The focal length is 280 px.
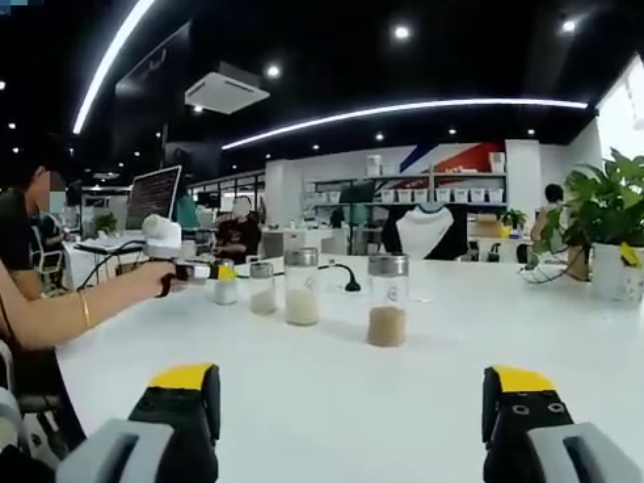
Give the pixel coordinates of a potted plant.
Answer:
[623,213]

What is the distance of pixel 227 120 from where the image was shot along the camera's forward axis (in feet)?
14.741

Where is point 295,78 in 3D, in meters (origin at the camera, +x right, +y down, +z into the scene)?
(-0.409, -2.232, 3.323)

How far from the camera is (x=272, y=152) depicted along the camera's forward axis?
579.8 cm

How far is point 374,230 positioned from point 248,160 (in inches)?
125.77

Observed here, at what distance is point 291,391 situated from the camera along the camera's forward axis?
0.250m

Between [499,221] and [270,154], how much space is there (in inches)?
187.66

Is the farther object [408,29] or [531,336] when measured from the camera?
[408,29]

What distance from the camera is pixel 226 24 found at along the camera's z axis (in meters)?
2.046

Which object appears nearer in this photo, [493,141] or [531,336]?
[531,336]

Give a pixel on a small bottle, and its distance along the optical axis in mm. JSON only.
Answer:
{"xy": [226, 285], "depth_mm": 536}

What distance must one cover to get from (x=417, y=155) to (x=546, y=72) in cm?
311.5

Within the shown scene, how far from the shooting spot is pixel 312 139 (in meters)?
5.620

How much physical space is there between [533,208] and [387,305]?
16.179 feet

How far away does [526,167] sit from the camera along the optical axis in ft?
12.419

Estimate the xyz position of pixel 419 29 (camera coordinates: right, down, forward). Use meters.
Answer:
(0.929, -2.206, 2.111)

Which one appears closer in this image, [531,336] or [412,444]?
[412,444]

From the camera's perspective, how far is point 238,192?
5797mm

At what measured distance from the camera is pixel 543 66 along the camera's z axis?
2.018 meters
